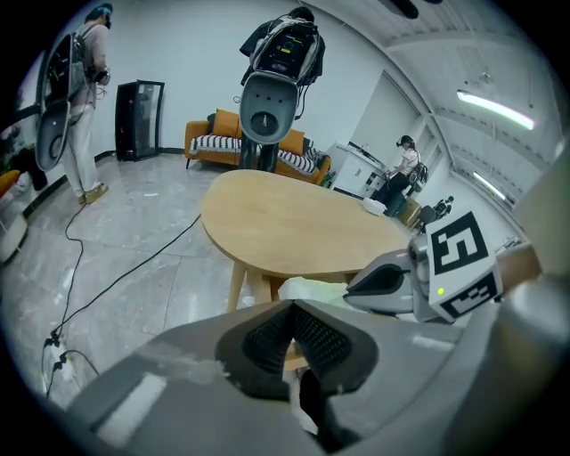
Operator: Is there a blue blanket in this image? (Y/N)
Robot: N.
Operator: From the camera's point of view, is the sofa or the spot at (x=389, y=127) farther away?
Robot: Given the spot at (x=389, y=127) and the sofa, the farther one from the lens is the spot at (x=389, y=127).
